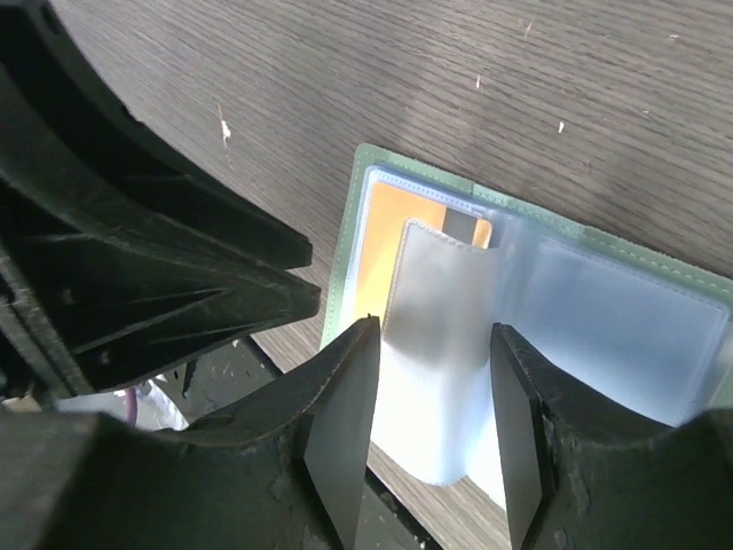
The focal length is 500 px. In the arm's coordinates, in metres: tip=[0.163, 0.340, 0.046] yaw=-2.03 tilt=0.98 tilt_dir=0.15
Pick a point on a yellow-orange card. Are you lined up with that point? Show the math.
Yellow-orange card: pixel (395, 206)
Where the gripper would land if lowered vertically: (430, 332)
Gap right in the image ≈ -0.034 m
Gap up in the image ≈ 0.038 m
Image right, in the arm's axes = (cos(yaw), sin(yaw)) = (cos(-2.03), sin(-2.03)) = (-0.443, -0.896)
Image up, in the arm's axes = (-sin(yaw), cos(yaw)) = (0.896, -0.443)
Move = gap right × image right + gap up × image up = -0.034 × (-0.443, -0.896) + 0.038 × (0.896, -0.443) = (0.049, 0.014) m
New position = tip + move = (0.163, 0.340) + (0.049, 0.014) = (0.212, 0.354) m
Distance to move = √(0.049² + 0.014²) = 0.051 m
Lined up (within 0.02 m)? 0.051 ≥ 0.02, so no
